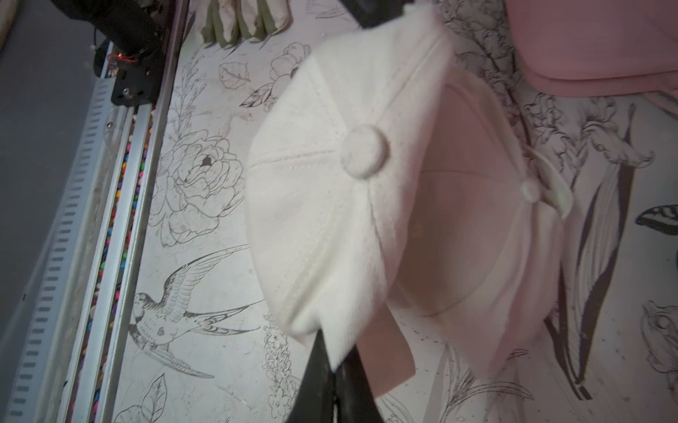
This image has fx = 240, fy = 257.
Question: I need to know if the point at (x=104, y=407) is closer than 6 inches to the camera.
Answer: No.

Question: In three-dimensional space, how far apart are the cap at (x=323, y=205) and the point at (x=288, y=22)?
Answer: About 13.9 inches.

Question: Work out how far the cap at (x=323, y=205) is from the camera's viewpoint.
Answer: About 3.2 inches.

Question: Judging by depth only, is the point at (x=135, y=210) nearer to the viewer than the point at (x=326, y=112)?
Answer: No.

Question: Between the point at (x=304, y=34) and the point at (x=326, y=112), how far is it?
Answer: About 12.0 inches.

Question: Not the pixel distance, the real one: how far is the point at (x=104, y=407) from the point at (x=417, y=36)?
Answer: About 15.8 inches.

